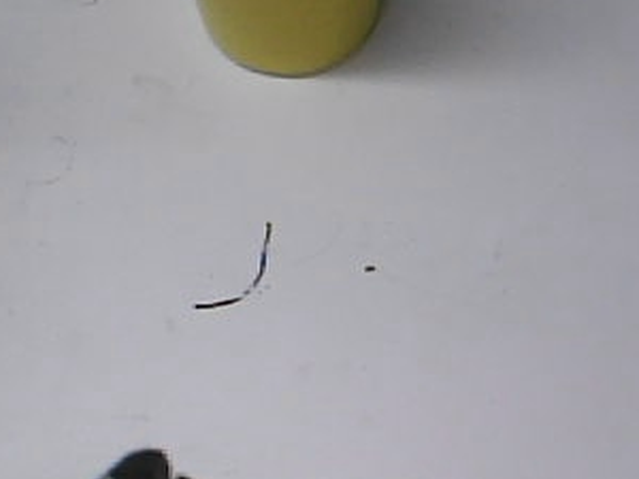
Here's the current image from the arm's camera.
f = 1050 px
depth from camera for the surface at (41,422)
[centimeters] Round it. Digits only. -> 33
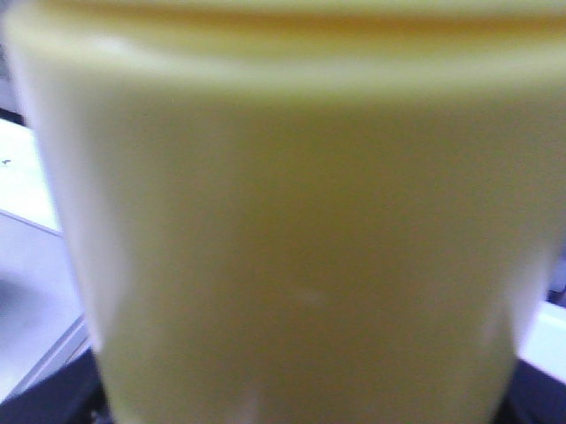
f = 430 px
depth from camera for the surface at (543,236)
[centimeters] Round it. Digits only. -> 8
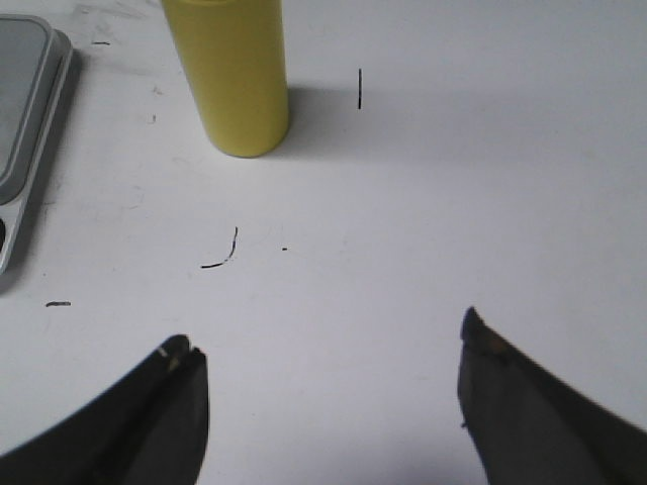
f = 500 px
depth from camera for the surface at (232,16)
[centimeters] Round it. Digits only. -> 25
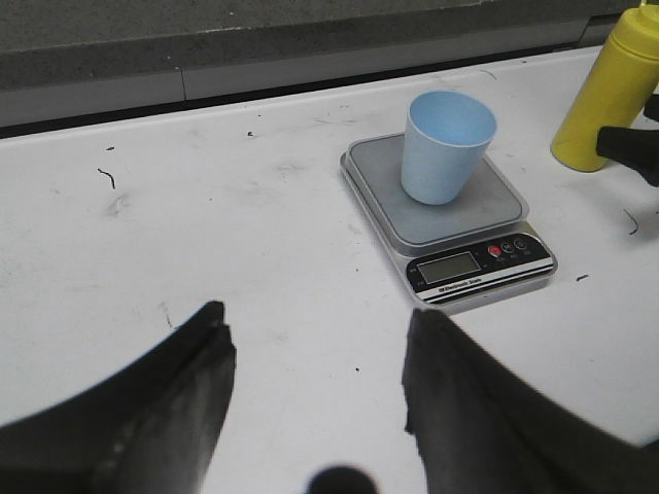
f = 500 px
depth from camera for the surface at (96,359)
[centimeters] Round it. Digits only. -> 38
